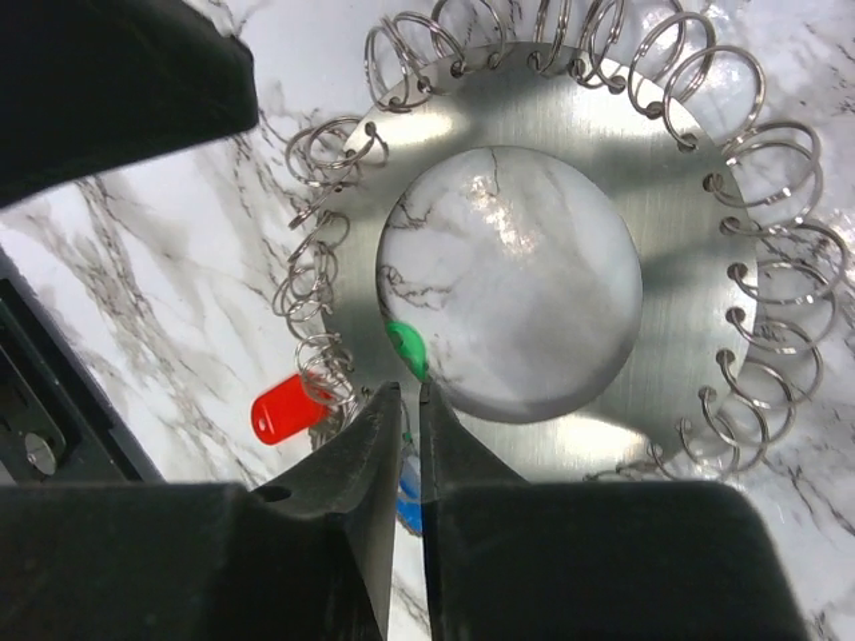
### If a portrait-mode effect kept the foreground crisp and blurred the background, which of the red tag @ column 283, row 410 or the silver disc would end up blurrier?
the red tag

### If this image were split down the middle into two tiles, which tile would lack the red tag @ column 283, row 410, right or left?
right

### If the silver disc tows the red tag @ column 283, row 410 behind it, which way is the pair heading in the image, right or left?
right

### If pixel size alone were used to judge real size, would that method overestimate or underestimate the red tag @ column 283, row 410 relative to the silver disc?
underestimate

